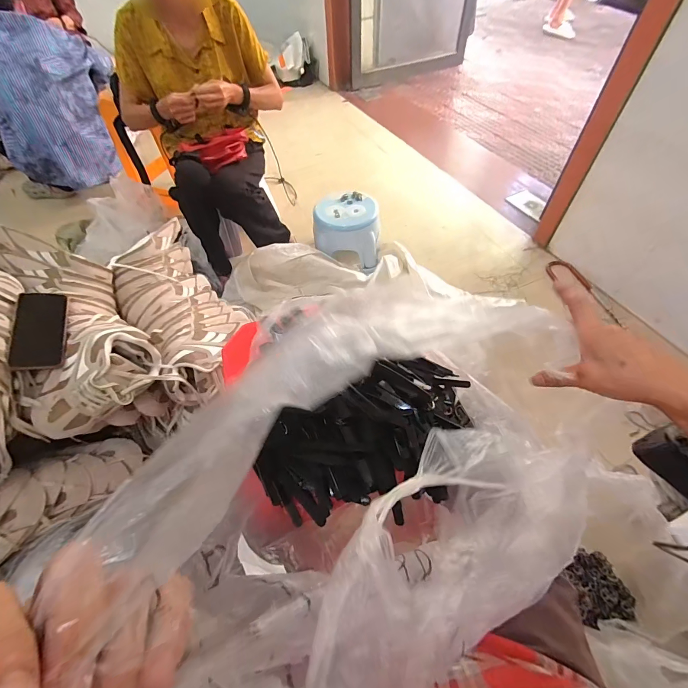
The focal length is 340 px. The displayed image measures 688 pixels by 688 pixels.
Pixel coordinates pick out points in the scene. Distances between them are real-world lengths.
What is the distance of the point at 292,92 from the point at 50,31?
4.461 ft

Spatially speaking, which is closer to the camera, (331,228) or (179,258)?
(179,258)

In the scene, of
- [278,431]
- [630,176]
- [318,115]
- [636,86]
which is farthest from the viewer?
[318,115]

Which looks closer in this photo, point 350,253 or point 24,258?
point 24,258

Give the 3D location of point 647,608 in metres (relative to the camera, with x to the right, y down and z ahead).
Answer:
(0.613, 0.533, 0.683)

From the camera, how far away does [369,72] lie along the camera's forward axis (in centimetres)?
231.0

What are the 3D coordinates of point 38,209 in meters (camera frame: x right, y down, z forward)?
(-1.495, -0.659, 1.665)

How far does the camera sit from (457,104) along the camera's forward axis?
2301 millimetres

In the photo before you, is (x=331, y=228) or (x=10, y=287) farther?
(x=331, y=228)

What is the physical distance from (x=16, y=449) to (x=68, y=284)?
0.328m

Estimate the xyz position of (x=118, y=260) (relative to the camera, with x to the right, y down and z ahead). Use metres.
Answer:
(-0.524, -0.195, 0.791)

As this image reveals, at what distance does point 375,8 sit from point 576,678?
118.42 inches

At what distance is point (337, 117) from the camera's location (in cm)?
215.1

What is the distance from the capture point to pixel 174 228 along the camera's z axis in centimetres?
89.8

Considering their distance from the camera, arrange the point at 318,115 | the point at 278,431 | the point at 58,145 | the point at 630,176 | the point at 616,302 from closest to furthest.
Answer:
the point at 278,431, the point at 630,176, the point at 616,302, the point at 58,145, the point at 318,115

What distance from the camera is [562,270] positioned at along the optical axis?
49.80 inches

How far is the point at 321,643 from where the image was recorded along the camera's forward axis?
0.155m

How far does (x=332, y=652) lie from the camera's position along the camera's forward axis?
15.4cm

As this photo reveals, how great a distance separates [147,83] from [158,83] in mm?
35

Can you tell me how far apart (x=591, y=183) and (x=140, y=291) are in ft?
4.444

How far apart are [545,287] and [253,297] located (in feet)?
3.449

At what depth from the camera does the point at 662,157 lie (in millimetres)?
919

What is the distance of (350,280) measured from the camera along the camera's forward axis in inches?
47.50
